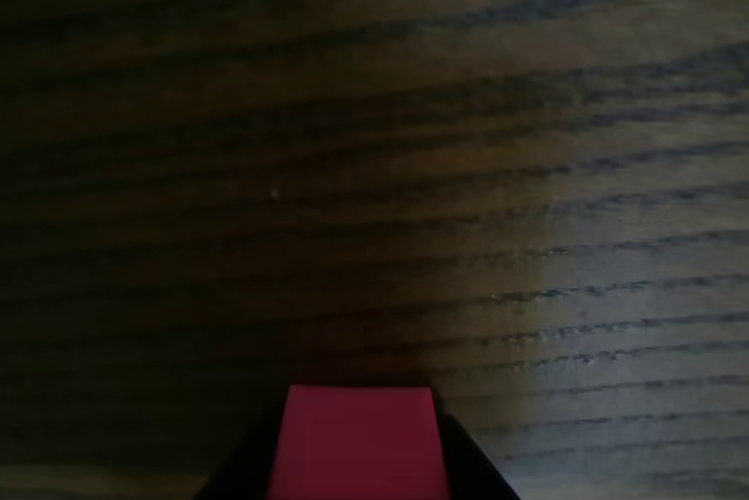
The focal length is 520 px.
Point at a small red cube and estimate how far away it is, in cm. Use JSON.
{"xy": [357, 476], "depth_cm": 7.3}
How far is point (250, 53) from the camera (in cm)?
7.7
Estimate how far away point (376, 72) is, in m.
0.077
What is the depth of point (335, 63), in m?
0.077
